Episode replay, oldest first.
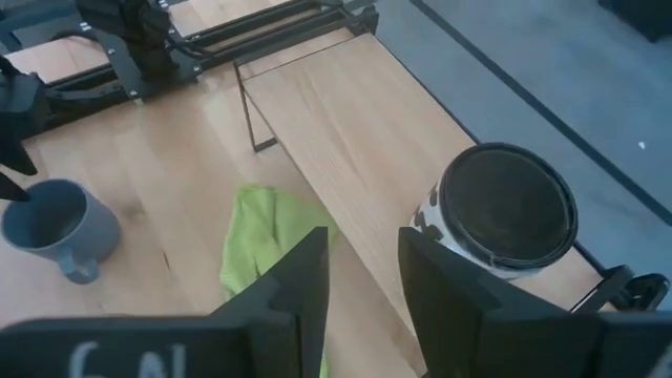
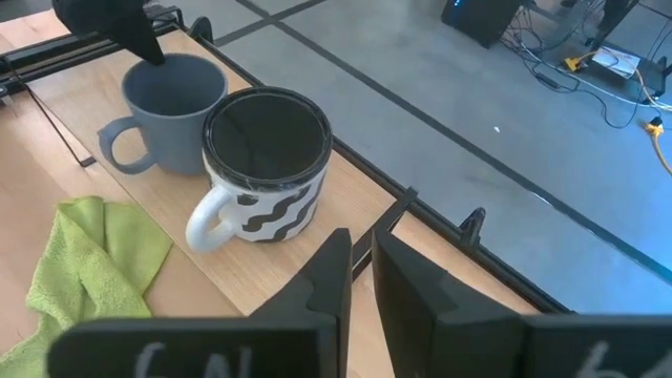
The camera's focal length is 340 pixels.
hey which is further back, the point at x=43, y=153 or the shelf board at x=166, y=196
the point at x=43, y=153

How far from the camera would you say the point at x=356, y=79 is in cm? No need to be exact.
205 cm

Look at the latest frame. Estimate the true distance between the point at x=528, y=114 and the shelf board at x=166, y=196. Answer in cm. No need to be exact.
230 cm

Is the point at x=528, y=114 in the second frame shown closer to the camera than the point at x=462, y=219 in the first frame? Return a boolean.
false

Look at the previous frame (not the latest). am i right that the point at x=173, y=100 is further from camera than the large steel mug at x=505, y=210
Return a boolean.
true

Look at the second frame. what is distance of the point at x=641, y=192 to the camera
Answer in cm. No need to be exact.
187 cm

